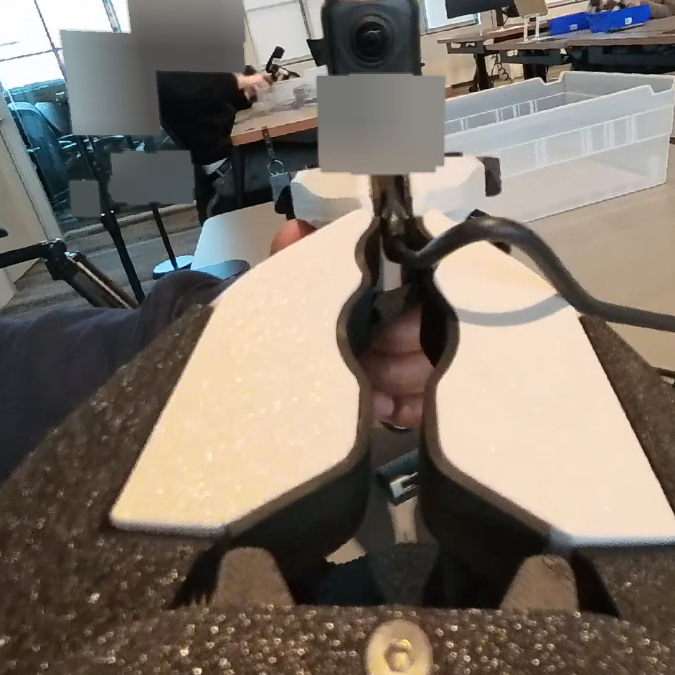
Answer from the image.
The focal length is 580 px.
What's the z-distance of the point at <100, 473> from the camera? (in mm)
75mm
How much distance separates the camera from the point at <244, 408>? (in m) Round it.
0.08m
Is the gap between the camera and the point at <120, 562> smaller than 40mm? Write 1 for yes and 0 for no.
0
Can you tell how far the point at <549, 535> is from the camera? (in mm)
66mm
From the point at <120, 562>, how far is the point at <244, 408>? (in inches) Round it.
1in
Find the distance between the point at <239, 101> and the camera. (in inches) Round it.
84in
